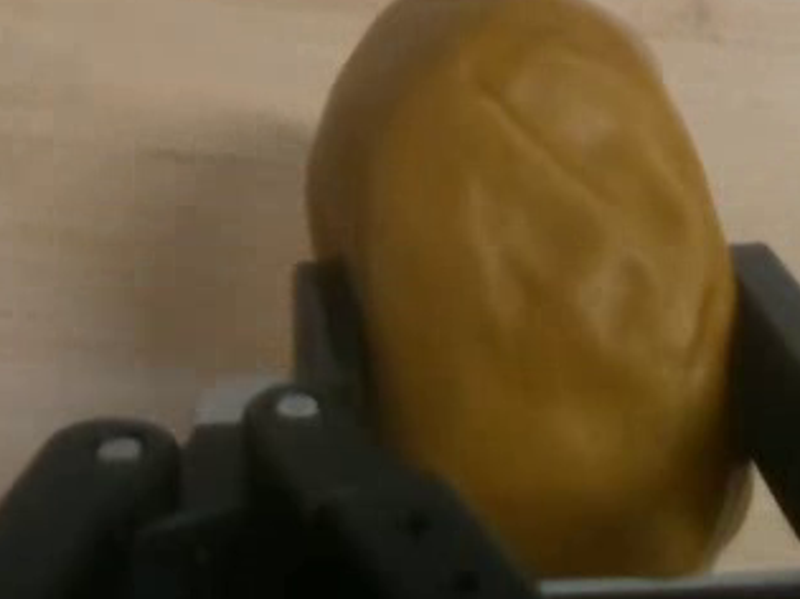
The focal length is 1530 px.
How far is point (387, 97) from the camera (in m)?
0.18
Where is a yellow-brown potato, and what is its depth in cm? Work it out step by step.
Pixel: (537, 265)
Endpoints: (375, 354), (713, 209)
Apparent span = √((713 - 375)² + (354 - 209)²) = 368 px
Real span ≈ 4.2 cm
Depth = focal length × real span / apparent span = 1530 × 4.2 / 368 = 17.5 cm
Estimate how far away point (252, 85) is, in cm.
27.9
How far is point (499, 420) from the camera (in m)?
0.16
